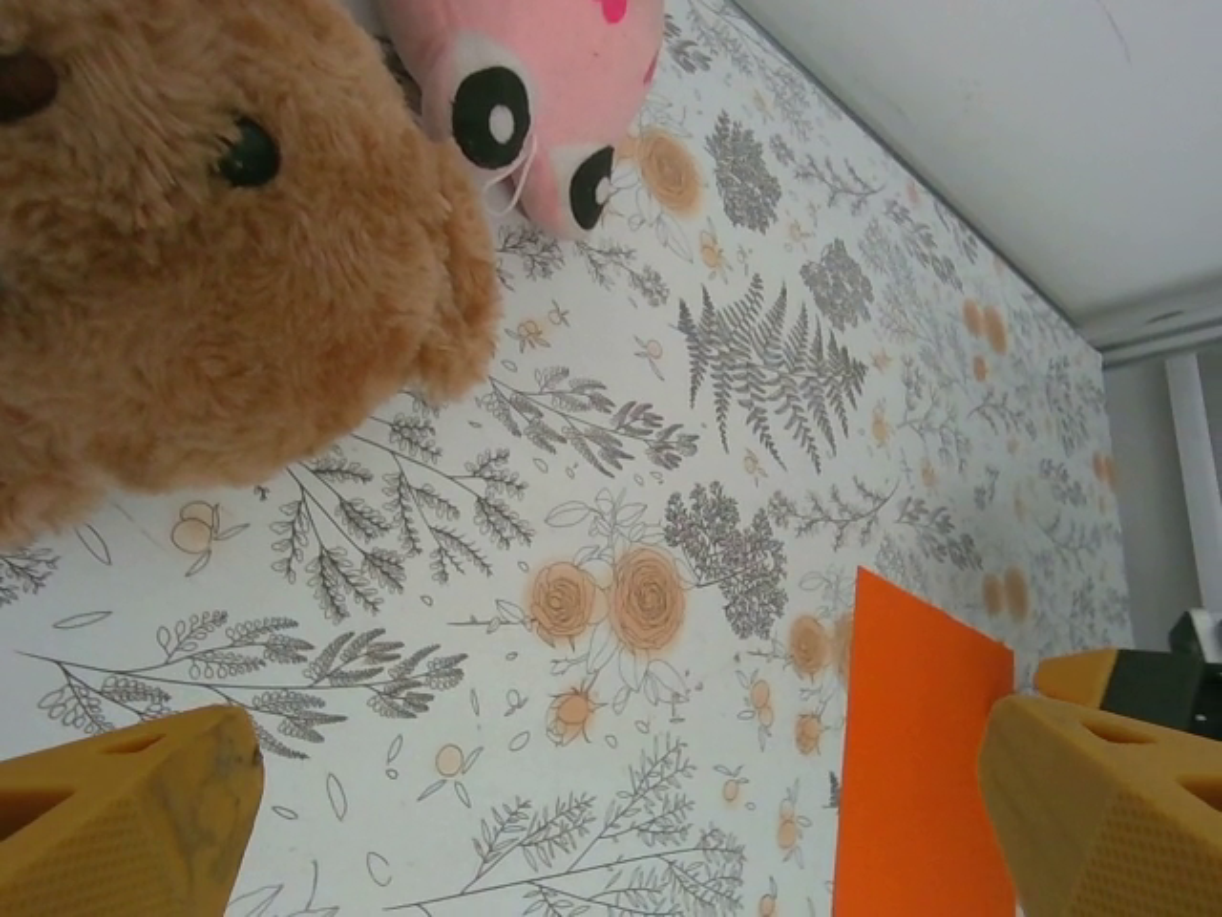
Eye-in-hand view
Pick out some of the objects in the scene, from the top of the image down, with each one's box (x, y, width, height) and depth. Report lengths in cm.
pink plush toy: [382, 0, 282, 237]; 22.3 cm
brown teddy bear: [0, 0, 500, 546]; 12.9 cm
orange box: [832, 569, 184, 348]; 39.1 cm

